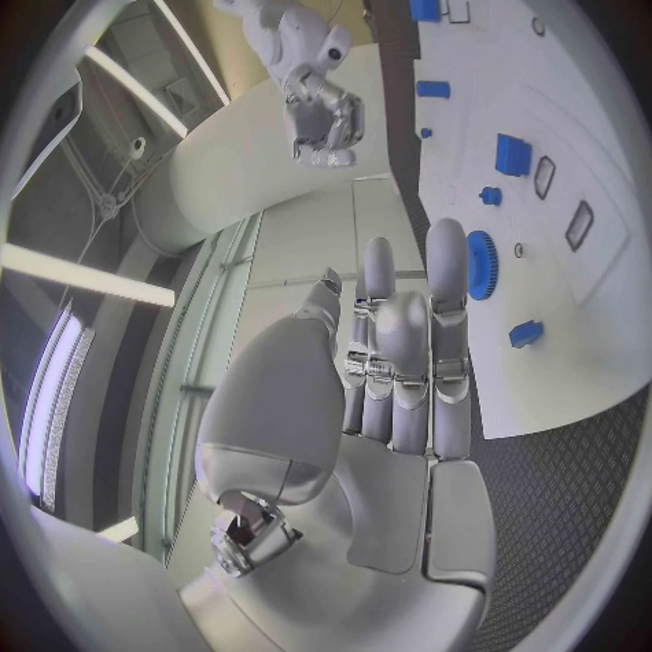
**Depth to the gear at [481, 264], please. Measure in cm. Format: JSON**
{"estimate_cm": 14.3}

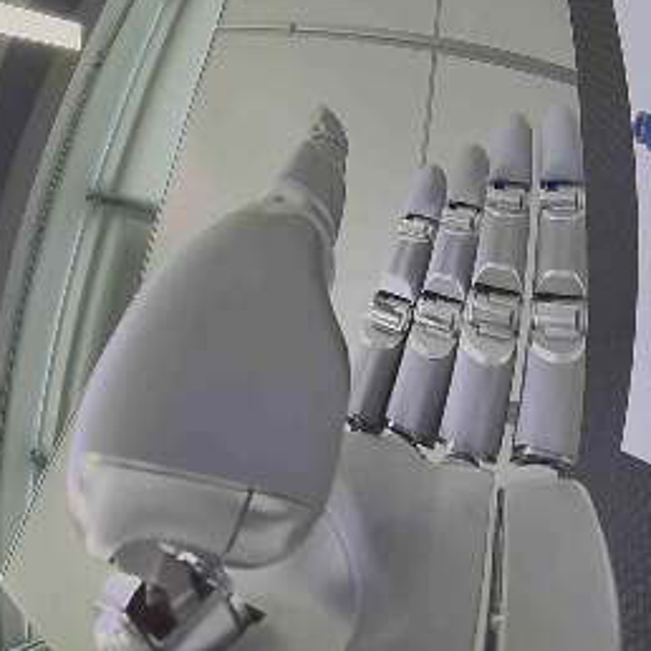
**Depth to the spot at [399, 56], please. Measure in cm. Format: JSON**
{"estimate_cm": 88.4}

